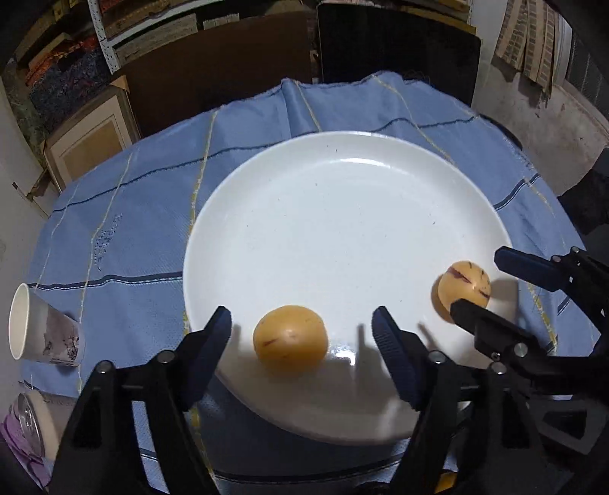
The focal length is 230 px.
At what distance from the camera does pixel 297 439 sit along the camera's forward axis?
0.383ft

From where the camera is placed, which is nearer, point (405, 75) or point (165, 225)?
point (165, 225)

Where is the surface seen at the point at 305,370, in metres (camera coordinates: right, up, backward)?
(0.002, -0.067, -0.120)

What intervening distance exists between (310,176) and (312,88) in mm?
244

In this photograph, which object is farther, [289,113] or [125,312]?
[289,113]

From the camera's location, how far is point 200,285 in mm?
147

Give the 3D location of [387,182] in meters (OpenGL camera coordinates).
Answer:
(0.084, 0.067, -0.211)

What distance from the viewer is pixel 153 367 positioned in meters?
0.062

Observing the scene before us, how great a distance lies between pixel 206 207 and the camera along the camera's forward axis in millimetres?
173

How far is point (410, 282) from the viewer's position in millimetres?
164

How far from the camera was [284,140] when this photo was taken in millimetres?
270

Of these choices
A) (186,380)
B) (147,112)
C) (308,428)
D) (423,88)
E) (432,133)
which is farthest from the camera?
(147,112)

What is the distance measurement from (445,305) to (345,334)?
7.5 cm

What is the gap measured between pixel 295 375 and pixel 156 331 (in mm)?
121

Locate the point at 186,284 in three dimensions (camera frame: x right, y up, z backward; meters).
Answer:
(-0.076, -0.022, -0.141)

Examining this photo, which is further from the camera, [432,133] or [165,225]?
[432,133]

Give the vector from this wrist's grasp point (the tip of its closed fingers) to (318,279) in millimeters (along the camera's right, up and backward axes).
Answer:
(13, 14, -41)

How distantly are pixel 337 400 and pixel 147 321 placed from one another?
0.163 m

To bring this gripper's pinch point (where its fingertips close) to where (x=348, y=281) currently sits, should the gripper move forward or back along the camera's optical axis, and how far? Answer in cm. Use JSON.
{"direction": "forward", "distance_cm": 3.9}

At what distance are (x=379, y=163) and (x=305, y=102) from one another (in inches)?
6.93

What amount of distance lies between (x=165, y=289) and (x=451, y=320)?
23.4cm

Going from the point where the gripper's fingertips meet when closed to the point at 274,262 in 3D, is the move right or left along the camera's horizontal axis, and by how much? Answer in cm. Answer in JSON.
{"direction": "left", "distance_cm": 2.0}

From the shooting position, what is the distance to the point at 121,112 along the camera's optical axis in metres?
0.665

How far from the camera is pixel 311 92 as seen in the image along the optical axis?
0.327m

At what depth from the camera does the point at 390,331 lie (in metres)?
0.089

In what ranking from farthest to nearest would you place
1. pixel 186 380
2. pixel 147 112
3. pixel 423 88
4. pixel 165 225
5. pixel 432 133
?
pixel 147 112
pixel 423 88
pixel 432 133
pixel 165 225
pixel 186 380

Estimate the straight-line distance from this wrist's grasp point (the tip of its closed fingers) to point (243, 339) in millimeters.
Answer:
44
